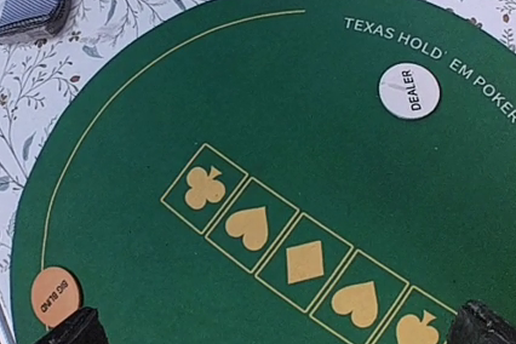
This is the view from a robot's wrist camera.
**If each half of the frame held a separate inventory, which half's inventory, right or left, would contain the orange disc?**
left

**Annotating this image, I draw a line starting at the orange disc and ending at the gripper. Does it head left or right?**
right

